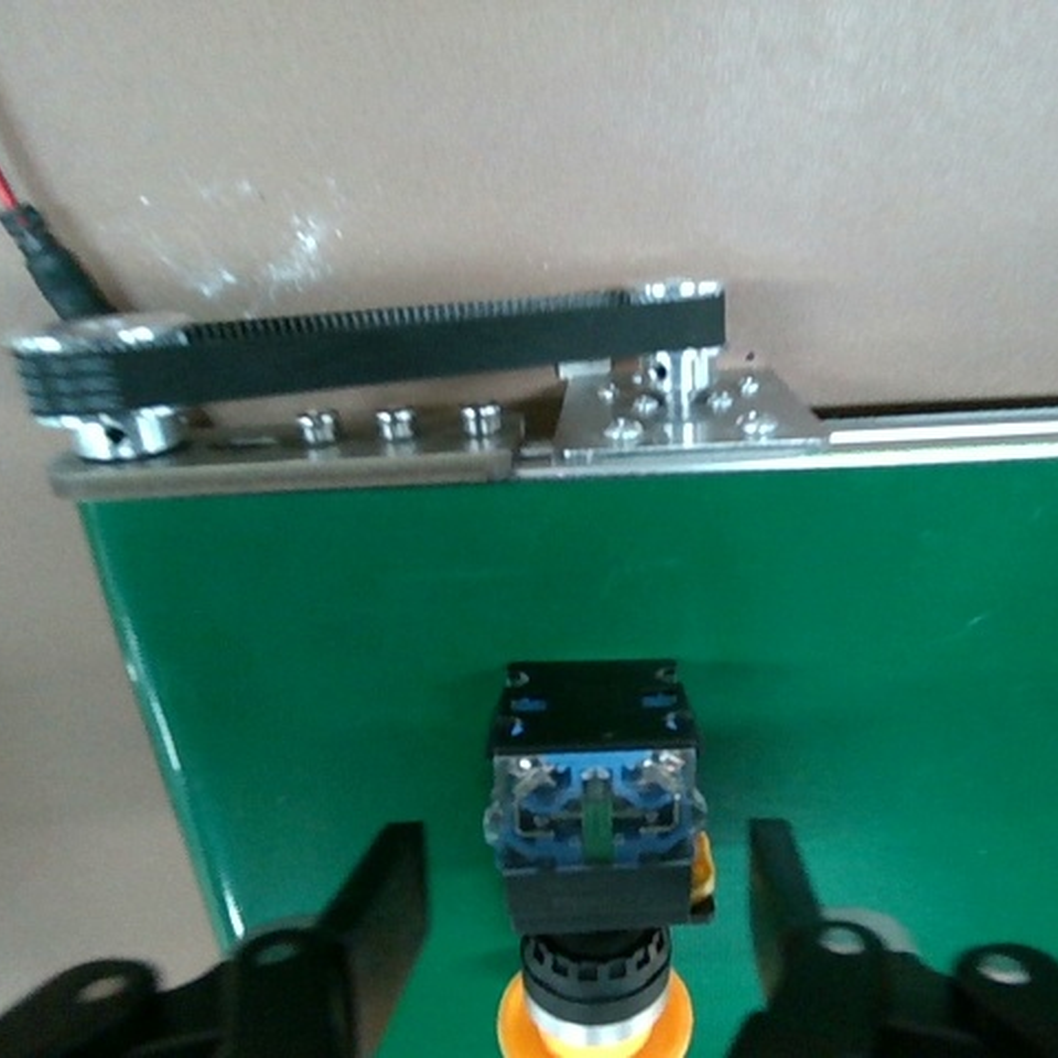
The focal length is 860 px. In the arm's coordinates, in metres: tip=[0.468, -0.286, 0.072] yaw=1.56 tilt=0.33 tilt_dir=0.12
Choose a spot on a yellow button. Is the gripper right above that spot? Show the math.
Yellow button: at (594, 827)
Where the gripper would land: (588, 861)
Gap right in the image ~ 0.002 m
Gap up in the image ~ 0.022 m
Image right, in the arm's axes = (cos(yaw), sin(yaw)) = (cos(1.56), sin(1.56)) = (0.011, 1.000)
Image up, in the arm's axes = (-sin(yaw), cos(yaw)) = (-1.000, 0.011)
Move = gap right * image right + gap up * image up = 0.002 * (0.011, 1.000) + 0.022 * (-1.000, 0.011) = (-0.022, 0.002) m
Goal = tip + move = (0.468, -0.286) + (-0.022, 0.002) = (0.446, -0.284) m
Distance to move = sqrt((-0.022)**2 + 0.002**2) = 0.022 m
Lined up (within 0.02 m)? 0.022 >= 0.02, so no
